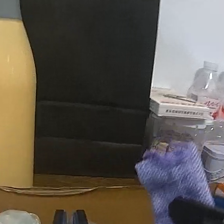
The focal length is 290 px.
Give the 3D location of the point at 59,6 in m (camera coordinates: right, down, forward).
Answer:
(-0.081, -0.174, 0.452)

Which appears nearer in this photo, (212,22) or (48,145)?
(48,145)

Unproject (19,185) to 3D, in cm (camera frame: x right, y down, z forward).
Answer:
(-12.2, 9.7, 36.6)

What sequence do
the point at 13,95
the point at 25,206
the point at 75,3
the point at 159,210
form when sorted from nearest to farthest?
the point at 159,210 < the point at 25,206 < the point at 13,95 < the point at 75,3

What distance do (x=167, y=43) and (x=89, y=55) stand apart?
0.21m

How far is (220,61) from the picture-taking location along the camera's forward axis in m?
0.64

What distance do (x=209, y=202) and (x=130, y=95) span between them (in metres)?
0.34

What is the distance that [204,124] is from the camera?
0.50m

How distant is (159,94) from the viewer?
0.54 metres

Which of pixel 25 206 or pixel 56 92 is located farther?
pixel 56 92

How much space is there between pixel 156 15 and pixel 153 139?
212mm

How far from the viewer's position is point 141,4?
456mm

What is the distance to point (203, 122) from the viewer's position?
0.49 meters

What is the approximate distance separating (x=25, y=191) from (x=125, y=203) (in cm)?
12.0

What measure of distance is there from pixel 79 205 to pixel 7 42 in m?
0.21

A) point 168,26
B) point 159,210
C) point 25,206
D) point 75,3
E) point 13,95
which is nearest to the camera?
point 159,210

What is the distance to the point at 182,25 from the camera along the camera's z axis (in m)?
0.60

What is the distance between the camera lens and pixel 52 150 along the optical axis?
1.601 feet

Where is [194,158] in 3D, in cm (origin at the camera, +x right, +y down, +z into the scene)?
(5.0, 2.7, 17.0)

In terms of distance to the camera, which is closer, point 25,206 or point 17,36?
point 25,206

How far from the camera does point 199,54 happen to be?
623 millimetres

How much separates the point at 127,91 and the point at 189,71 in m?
0.21

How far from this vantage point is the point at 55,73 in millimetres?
472
